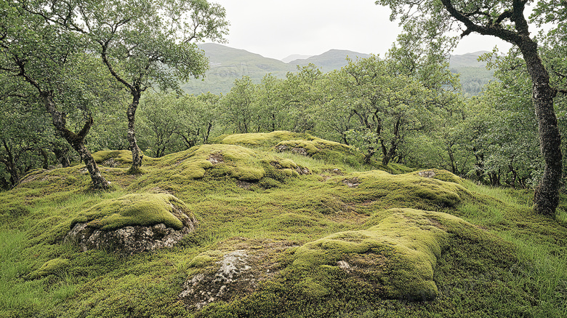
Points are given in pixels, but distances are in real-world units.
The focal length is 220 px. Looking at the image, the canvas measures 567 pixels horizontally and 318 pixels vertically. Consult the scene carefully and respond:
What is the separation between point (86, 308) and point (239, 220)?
487cm

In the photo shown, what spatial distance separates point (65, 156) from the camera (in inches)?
962

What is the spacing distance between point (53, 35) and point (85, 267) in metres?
11.6

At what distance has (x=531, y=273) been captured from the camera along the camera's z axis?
4695 millimetres

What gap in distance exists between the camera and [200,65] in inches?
657

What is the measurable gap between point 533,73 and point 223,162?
1499 centimetres

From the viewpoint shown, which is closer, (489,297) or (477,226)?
(489,297)

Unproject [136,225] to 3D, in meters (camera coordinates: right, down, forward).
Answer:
(-4.47, 2.01, 6.73)

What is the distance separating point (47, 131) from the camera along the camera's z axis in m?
17.0

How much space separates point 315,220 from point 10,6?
606 inches

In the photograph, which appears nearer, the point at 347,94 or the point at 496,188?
the point at 496,188

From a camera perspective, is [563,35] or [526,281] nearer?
[526,281]

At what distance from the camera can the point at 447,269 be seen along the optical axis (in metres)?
4.84

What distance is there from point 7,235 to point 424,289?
1405 centimetres

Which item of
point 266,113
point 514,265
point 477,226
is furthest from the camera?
point 266,113

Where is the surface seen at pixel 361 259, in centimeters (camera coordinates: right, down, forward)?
(165, 212, 468)

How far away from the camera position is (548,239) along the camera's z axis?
251 inches

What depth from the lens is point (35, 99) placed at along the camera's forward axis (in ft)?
43.7

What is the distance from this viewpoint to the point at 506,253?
5.34 m

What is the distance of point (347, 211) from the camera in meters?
9.36

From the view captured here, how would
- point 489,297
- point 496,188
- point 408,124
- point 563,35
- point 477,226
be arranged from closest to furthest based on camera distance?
point 489,297, point 477,226, point 563,35, point 496,188, point 408,124

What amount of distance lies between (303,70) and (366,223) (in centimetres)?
3774

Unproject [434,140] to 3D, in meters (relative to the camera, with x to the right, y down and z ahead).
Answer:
(14.65, -1.76, 21.52)
